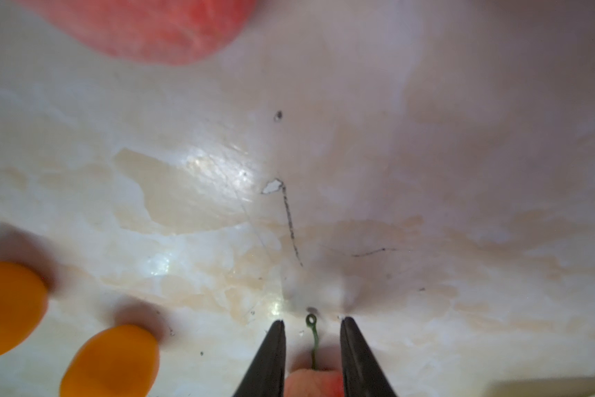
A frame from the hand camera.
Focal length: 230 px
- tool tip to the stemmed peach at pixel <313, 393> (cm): 3
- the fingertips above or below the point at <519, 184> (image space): below
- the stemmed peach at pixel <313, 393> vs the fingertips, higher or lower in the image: lower
